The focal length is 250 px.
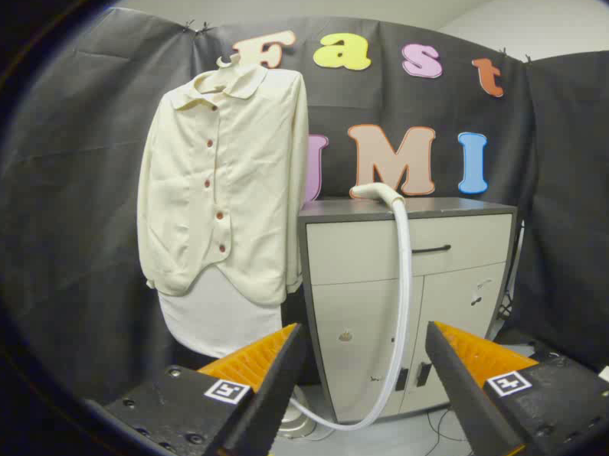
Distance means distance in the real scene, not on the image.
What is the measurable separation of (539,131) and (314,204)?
1210 mm

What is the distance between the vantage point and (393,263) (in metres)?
0.489

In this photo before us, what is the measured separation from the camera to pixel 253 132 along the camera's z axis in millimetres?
499

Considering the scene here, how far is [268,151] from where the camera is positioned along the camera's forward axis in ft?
1.636

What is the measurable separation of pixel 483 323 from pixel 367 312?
14.78 inches

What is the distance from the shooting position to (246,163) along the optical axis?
19.85 inches

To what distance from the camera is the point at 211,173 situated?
1.682ft

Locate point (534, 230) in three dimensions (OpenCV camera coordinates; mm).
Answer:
(1141, 19, 875)

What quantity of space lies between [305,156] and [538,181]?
1163 millimetres

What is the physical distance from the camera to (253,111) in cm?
49.4

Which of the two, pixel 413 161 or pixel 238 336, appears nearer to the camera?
pixel 238 336

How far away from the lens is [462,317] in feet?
1.723

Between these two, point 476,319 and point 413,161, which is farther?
point 413,161

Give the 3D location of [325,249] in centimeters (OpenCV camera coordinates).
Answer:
(3.9, 4.8, 48.5)

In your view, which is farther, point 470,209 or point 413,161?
point 413,161

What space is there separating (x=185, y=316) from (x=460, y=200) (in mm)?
872

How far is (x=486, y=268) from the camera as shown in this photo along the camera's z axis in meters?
0.492
